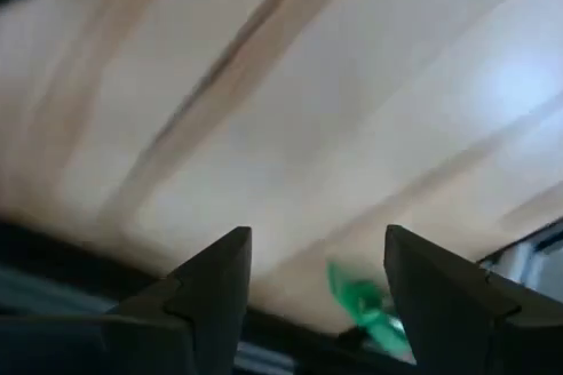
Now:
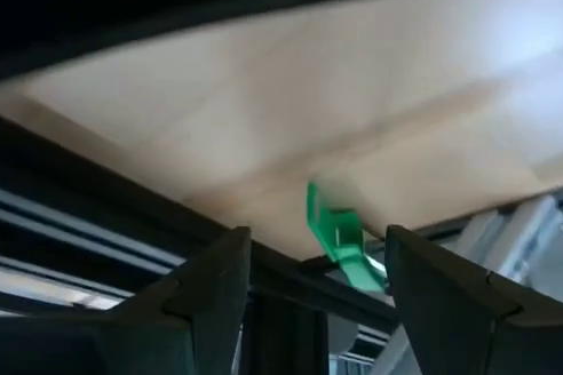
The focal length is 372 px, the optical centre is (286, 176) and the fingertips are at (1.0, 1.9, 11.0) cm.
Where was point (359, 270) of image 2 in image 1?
[384, 331]
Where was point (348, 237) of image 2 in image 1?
[370, 303]
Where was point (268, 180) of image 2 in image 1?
[295, 267]
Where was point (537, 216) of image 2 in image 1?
[517, 263]
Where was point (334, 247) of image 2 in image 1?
[359, 314]
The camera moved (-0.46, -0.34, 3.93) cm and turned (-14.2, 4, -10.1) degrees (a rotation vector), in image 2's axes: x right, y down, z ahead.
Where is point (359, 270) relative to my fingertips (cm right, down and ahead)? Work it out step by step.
In image 1: (384, 331)
Lens distortion: small, but the point shifts too little to triangulate reliably
Estimated depth ≈ 15.7 cm
Right of the camera = (x − centre x) × depth / focal length = (359 − 286) × 15.7 / 372 = 3.1 cm
Down from the camera = (y − centre y) × depth / focal length = (270 − 176) × 15.7 / 372 = 4.0 cm
From the fingertips = (right, down, depth) − fingertips = (3.1, 4.0, 15.7) − (1.0, 1.9, 11.0) = (2.1, 2.1, 4.7) cm
Between the fingers? no
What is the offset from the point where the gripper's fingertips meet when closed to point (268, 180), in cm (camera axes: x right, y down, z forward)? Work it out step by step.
In image 1: (295, 267)
Lens distortion: small
Corrected for the turn = (295, 267) rotated by (14.2, -4, 10.1) degrees = (261, 171)
Shift in y = 171 − 180 = -9 px, too small to triangulate
Estimated depth ≈ 14.1 cm
Right of the camera = (x − centre x) × depth / focal length = (268 − 286) × 14.1 / 372 = -0.7 cm
Down from the camera = (y − centre y) × depth / focal length = (180 − 176) × 14.1 / 372 = 0.2 cm
From the fingertips = (right, down, depth) − fingertips = (-0.7, 0.2, 14.1) − (1.0, 1.9, 11.0) = (-1.7, -1.7, 3.1) cm
Between the fingers? no
